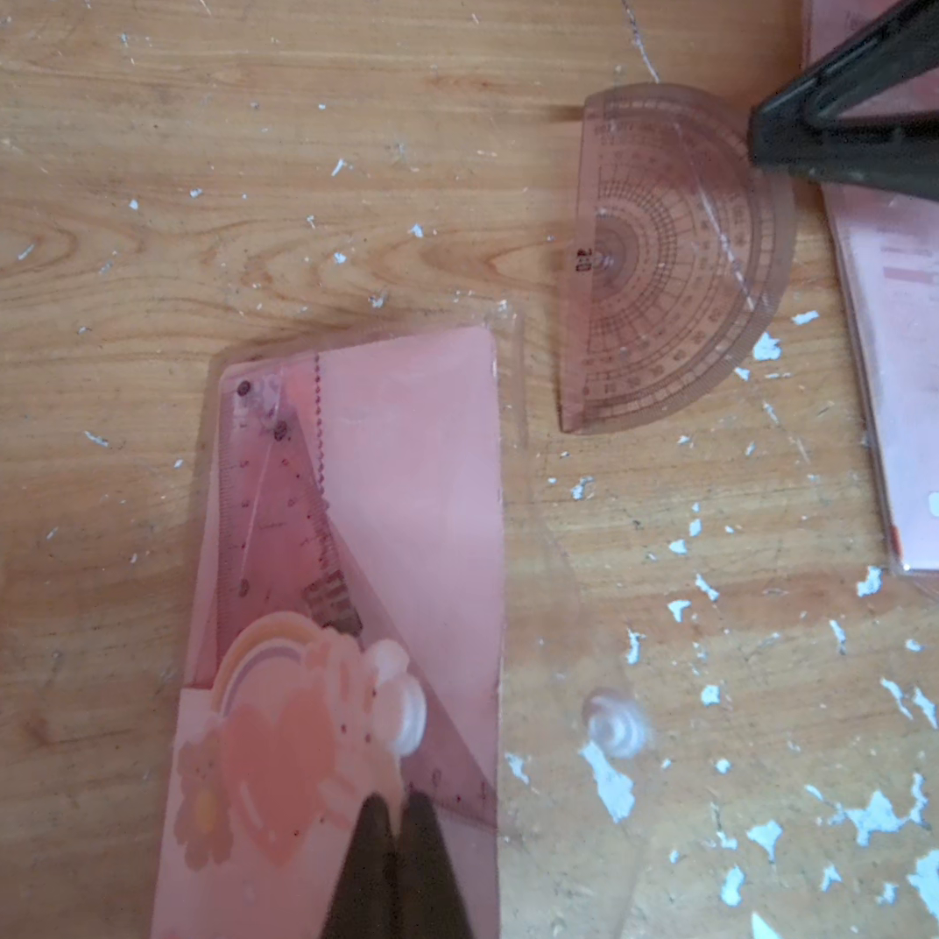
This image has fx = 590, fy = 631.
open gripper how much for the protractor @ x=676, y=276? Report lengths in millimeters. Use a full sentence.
To fit around the protractor @ x=676, y=276, the fingers should spread 77 millimeters.

